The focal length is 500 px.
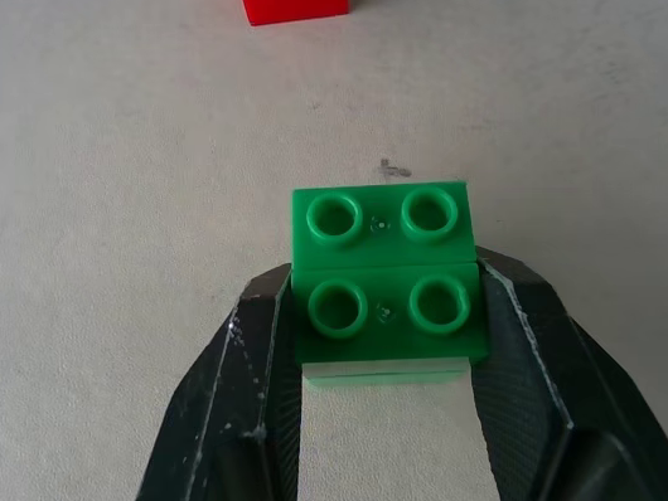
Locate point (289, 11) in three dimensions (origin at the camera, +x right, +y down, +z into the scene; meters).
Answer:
(-0.013, -0.071, 0.146)

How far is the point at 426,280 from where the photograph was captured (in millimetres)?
83

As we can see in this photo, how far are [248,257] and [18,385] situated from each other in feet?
0.211

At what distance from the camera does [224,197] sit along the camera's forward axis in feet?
0.427

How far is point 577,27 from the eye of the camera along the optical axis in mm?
137

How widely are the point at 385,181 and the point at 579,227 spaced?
0.149 feet

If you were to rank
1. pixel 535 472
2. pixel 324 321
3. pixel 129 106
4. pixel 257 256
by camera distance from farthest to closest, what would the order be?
1. pixel 129 106
2. pixel 257 256
3. pixel 324 321
4. pixel 535 472

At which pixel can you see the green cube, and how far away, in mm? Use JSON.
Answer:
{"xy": [386, 282], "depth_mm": 86}

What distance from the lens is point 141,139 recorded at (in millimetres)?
140

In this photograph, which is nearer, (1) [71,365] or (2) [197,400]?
(2) [197,400]

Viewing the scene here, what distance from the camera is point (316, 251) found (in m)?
0.090

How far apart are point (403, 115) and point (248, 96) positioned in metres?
0.044

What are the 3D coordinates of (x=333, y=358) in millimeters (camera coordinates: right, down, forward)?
(0, 18, 86)

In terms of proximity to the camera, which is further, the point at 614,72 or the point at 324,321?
the point at 614,72

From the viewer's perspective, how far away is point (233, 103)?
0.462 feet

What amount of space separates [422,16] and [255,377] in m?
0.121

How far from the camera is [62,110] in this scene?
0.146 meters

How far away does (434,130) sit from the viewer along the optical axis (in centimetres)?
13.0
